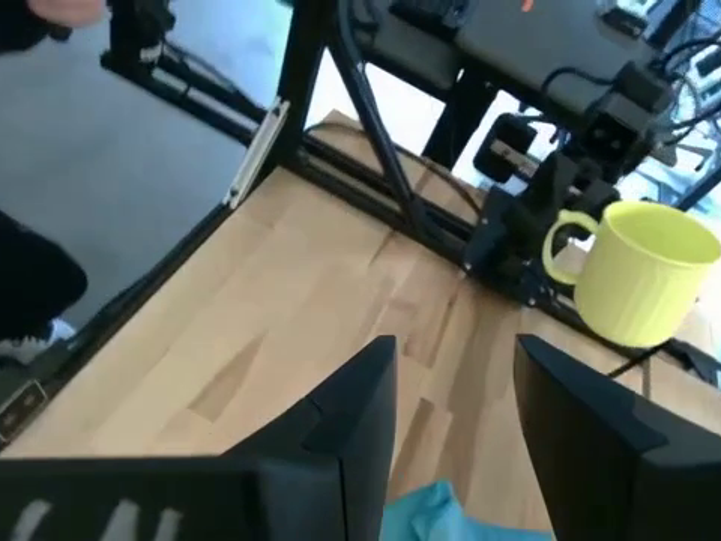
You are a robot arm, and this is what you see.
Need depth of point 2,155 from the camera.
a: 1.625 metres
b: 0.616 metres
c: 1.000 metres
d: 0.379 metres
a: 1.625 metres

How far into the scene is point 454,99, counting from the camera?
a: 0.925 metres
b: 1.505 metres
a: 0.925 metres

Is point 601,514 at less than 0.03 metres from the camera?
a: No
b: Yes
a: No

For this photo, is point 663,208 or point 451,244 closer to the camera?
a: point 451,244
b: point 663,208
b: point 663,208

How much depth separates point 547,392 from point 488,221?
a: 1.388 metres
b: 0.668 metres
b: 0.668 metres

